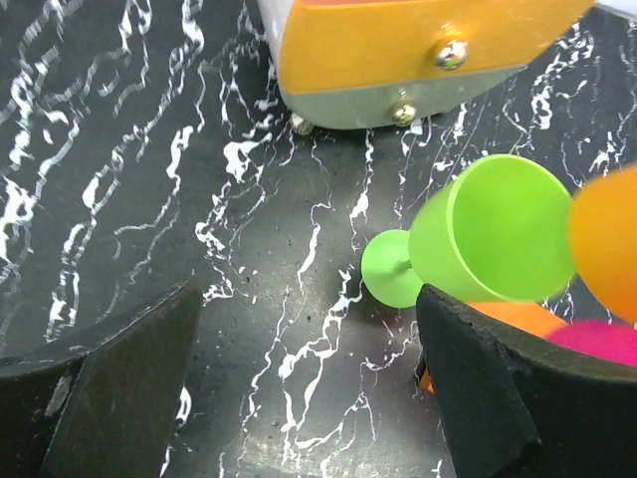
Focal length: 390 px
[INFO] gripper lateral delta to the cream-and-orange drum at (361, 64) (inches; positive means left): -1.4
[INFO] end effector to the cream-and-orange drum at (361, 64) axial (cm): 18.0
